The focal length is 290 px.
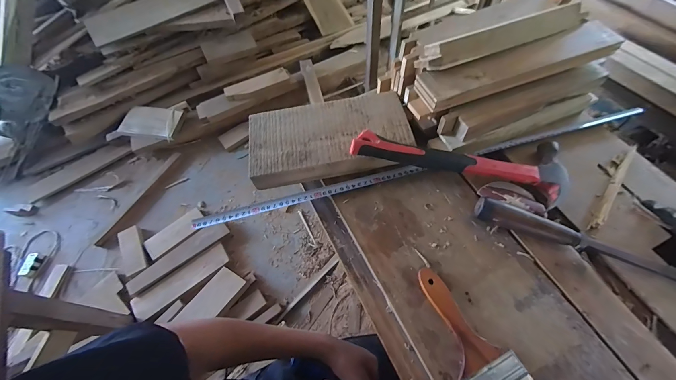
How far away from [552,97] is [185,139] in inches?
66.65

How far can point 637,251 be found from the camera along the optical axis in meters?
0.403

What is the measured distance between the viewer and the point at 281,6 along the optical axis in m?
1.911

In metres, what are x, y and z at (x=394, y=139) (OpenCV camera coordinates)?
(0.091, -0.082, 0.471)

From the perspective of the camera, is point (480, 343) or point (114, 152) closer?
point (480, 343)

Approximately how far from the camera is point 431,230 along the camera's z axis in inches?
17.06

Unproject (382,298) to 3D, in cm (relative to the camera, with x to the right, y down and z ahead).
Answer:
(6.1, 15.1, 40.8)

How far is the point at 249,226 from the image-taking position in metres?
1.430

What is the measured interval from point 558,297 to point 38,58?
2688mm

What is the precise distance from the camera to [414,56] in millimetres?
461

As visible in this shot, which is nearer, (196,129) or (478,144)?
(478,144)

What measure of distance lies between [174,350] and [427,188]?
39.7 centimetres

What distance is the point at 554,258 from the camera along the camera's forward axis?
40.5 centimetres

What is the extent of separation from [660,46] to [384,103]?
73.4 centimetres

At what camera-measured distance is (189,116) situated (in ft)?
5.408

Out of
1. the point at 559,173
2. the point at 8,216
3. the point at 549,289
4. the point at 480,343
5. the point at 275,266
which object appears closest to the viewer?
the point at 480,343

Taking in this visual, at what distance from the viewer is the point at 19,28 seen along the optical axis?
65.73 inches

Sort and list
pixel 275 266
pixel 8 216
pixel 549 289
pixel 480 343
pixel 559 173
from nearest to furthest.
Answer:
1. pixel 480 343
2. pixel 549 289
3. pixel 559 173
4. pixel 275 266
5. pixel 8 216

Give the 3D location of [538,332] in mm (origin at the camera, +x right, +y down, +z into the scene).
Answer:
(247, 176, 361)

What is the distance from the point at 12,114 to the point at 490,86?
2514 millimetres

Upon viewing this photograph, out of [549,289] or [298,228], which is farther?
[298,228]

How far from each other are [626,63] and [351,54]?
152.4 cm

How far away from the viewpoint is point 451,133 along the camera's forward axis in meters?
0.477
